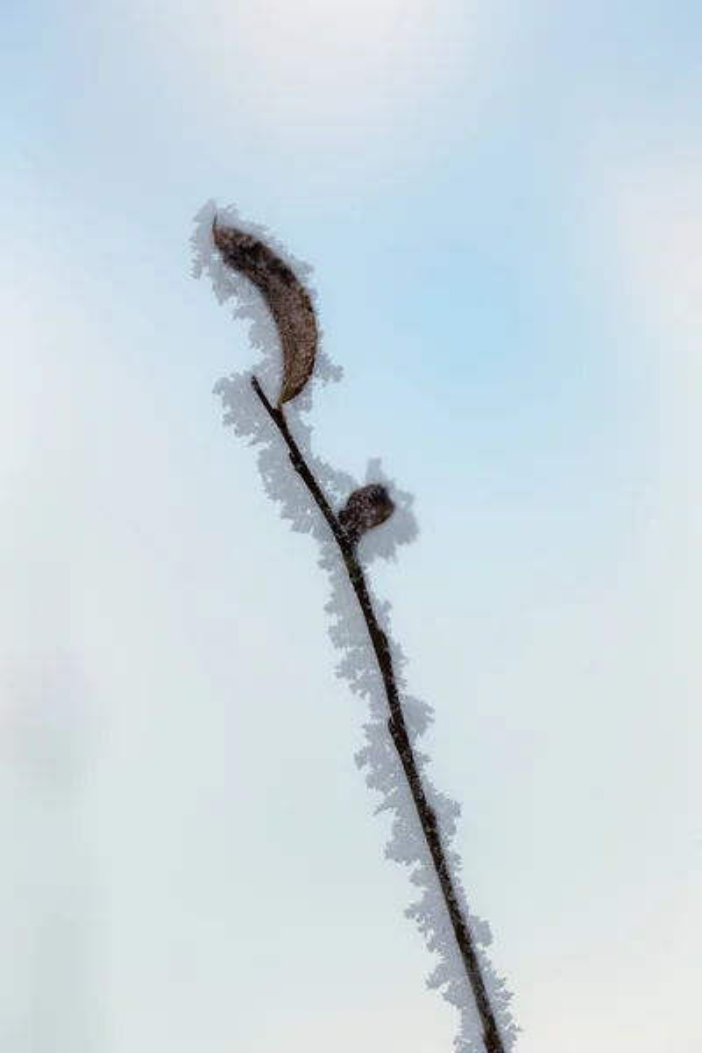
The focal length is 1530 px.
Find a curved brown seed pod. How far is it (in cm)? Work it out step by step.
Position in the image: (278, 302)
Opposite edges: (214, 218), (311, 374)
Apparent size = sqrt((311 - 214)^2 + (374 - 218)^2) = 184 px
True size: about 2.6 cm
Distance from the camera = focal length * true size / apparent size = 1530 * 2.6 / 184 = 21.6 cm
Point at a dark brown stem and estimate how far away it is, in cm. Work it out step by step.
Position in the image: (399, 736)
Opposite edges: (251, 378), (504, 1052)
Apparent size = sqrt((504 - 251)^2 + (1052 - 378)^2) = 720 px
True size: about 9.3 cm
Distance from the camera = focal length * true size / apparent size = 1530 * 9.3 / 720 = 19.8 cm
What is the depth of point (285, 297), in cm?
21.9
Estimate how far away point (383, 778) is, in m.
0.23
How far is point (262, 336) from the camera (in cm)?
22.9
